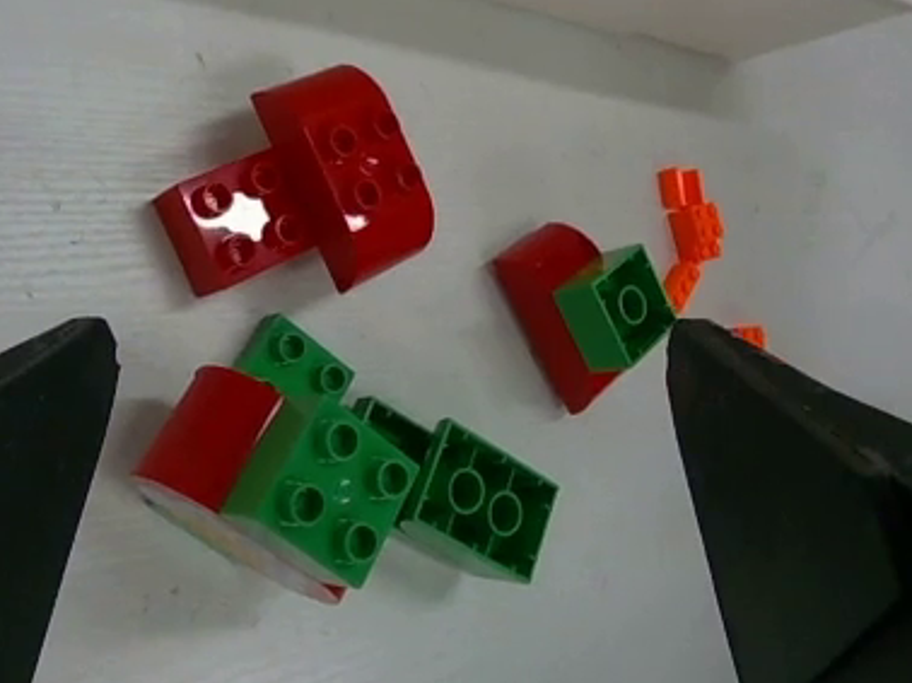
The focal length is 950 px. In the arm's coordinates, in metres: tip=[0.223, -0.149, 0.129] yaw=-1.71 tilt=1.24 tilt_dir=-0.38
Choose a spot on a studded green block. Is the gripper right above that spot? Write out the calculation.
Studded green block: pixel (281, 355)
Going straight down, the gripper lands at: (182, 394)
Error right in the picture ≈ 0.035 m
Error up in the picture ≈ 0.014 m
Picture right, in the arm's axes = (cos(yaw), sin(yaw)) = (cos(-1.71), sin(-1.71)) = (-0.139, -0.990)
Picture up, in the arm's axes = (-sin(yaw), cos(yaw)) = (0.990, -0.139)
Move = error right × picture right + error up × picture up = 0.035 × (-0.139, -0.990) + 0.014 × (0.990, -0.139) = (0.009, -0.037) m
New position = tip + move = (0.223, -0.149) + (0.009, -0.037) = (0.232, -0.186) m
Distance to move = √(0.009² + (-0.037)²) = 0.038 m
Lined up (within 0.02 m)? 0.038 ≥ 0.02, so no
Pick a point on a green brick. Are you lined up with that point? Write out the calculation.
Green brick: pixel (614, 305)
Going straight down, the gripper lands at: (182, 394)
Error right in the picture ≈ 0.143 m
Error up in the picture ≈ 0.036 m
Picture right, in the arm's axes = (cos(yaw), sin(yaw)) = (cos(-1.71), sin(-1.71)) = (-0.139, -0.990)
Picture up, in the arm's axes = (-sin(yaw), cos(yaw)) = (0.990, -0.139)
Move = error right × picture right + error up × picture up = 0.143 × (-0.139, -0.990) + 0.036 × (0.990, -0.139) = (0.016, -0.147) m
New position = tip + move = (0.223, -0.149) + (0.016, -0.147) = (0.239, -0.296) m
Distance to move = √(0.016² + (-0.147)²) = 0.148 m
Lined up (within 0.02 m)? 0.148 ≥ 0.02, so no
